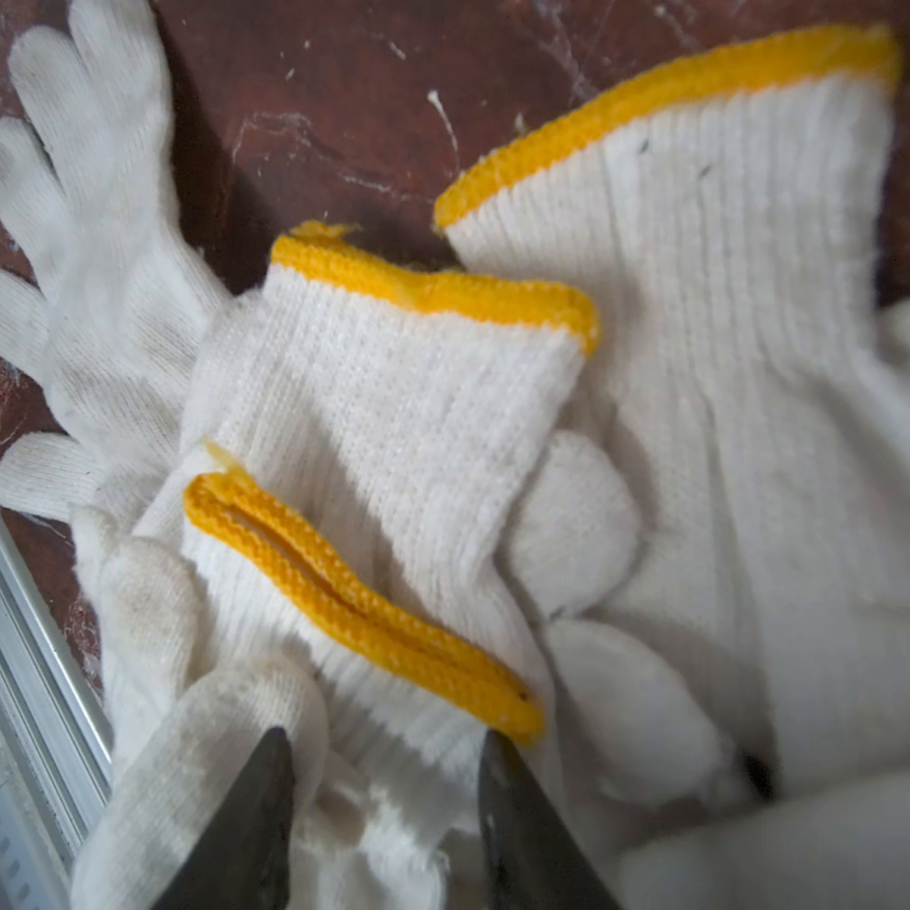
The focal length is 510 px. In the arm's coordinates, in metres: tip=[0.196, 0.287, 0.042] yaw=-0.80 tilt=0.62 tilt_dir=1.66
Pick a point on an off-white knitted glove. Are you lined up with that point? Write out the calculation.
Off-white knitted glove: pixel (864, 592)
Going straight down, the gripper lands at: (451, 671)
Gap right in the picture ≈ 0.066 m
Gap up in the picture ≈ 0.038 m
Picture right, in the arm's axes = (cos(yaw), sin(yaw)) = (cos(-0.80), sin(-0.80)) = (0.697, -0.717)
Picture up, in the arm's axes = (-sin(yaw), cos(yaw)) = (0.717, 0.697)
Move = gap right × picture right + gap up × picture up = 0.066 × (0.697, -0.717) + 0.038 × (0.717, 0.697) = (0.073, -0.021) m
Target = tip + move = (0.196, 0.287) + (0.073, -0.021) = (0.269, 0.266) m
Distance to move = √(0.073² + (-0.021)²) = 0.076 m
Lined up (within 0.02 m)? 0.076 ≥ 0.02, so no
